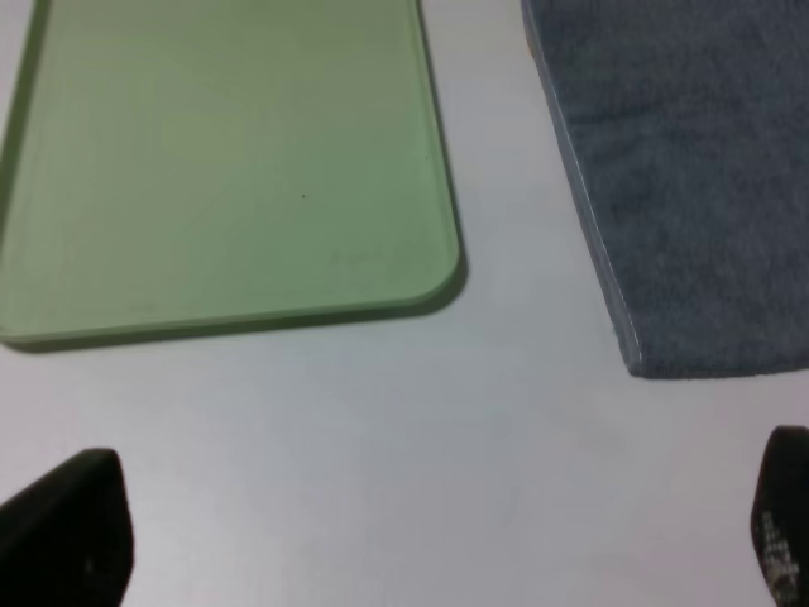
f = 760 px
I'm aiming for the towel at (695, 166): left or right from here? Right.
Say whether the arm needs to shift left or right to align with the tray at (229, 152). Left.
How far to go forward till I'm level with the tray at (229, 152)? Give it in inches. 14.4 inches.
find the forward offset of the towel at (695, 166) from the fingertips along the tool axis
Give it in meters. 0.348 meters.
